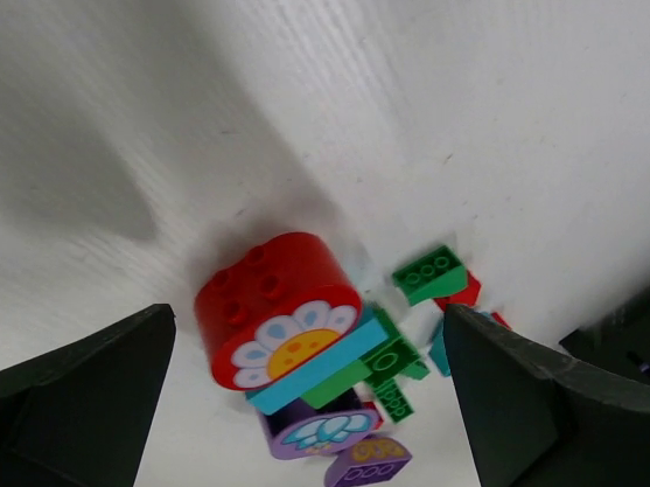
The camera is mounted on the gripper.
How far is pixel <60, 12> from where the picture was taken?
0.110 m
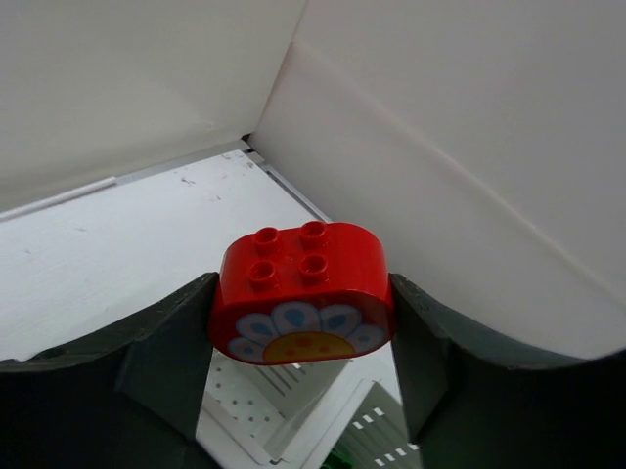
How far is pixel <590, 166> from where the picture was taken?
0.375 m
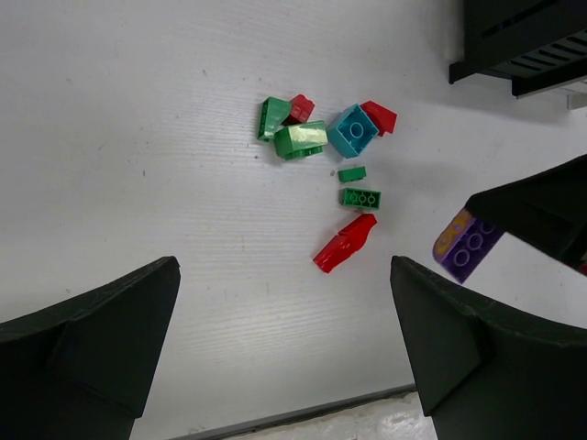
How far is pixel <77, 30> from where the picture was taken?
0.233 m
